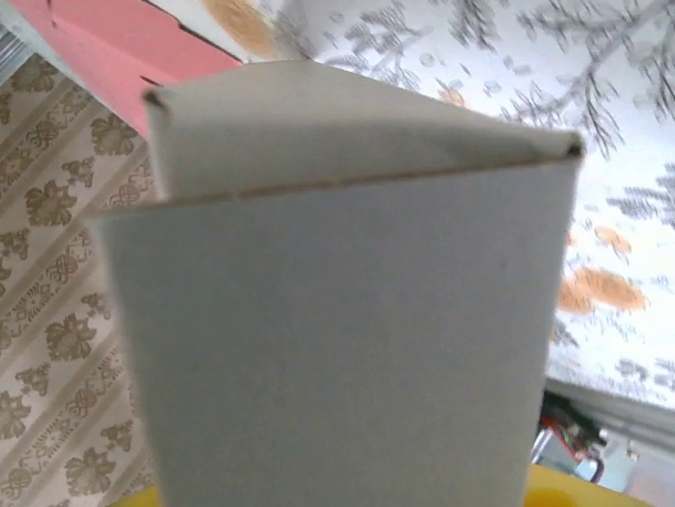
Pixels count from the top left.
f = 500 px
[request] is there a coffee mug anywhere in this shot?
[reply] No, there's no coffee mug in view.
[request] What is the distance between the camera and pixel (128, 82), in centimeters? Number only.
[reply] 34.1
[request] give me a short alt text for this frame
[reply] Plain grey-white cardboard box seen up close
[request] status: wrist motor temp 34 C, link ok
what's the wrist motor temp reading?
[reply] 34 C
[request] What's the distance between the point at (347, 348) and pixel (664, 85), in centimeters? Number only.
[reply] 10.7
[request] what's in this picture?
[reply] A plain pale cardboard box fills the middle of the view, with a branch-and-leaf patterned white surface on the right, striped floral wallpaper-like material on the left and something pink behind it.
